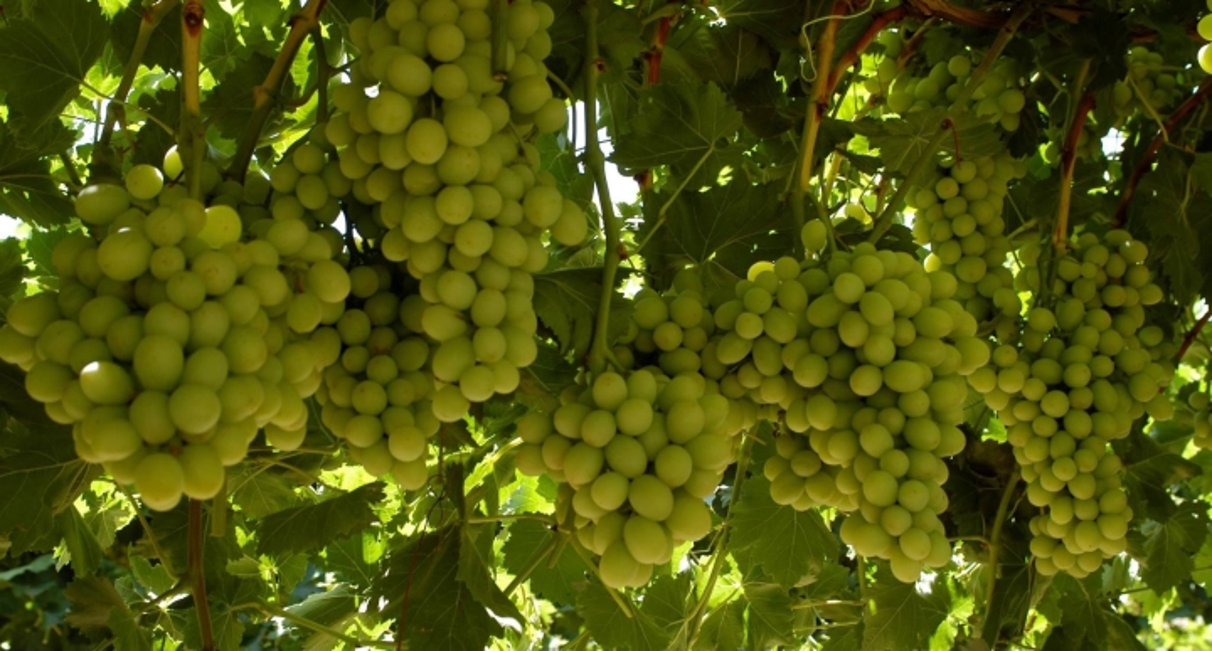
the grape leaf at column 919, row 135 z distance from camera ... 47 in
farther from viewpoint the green leaf at column 722, row 229 vs the bunch of unripe grapes at column 857, row 391 ... the green leaf
the spot at column 1190, row 238 depth estimate ... 53 in
closest between the spot at column 209, row 446 and the spot at column 916, row 455 ... the spot at column 209, row 446
the grape leaf at column 919, row 135 to the bunch of unripe grapes at column 857, row 391 dist ... 13 in
the spot at column 122, row 418 range from camera ... 30 in
dist the spot at column 122, row 418 to the green leaf at column 722, row 229 ... 19 in
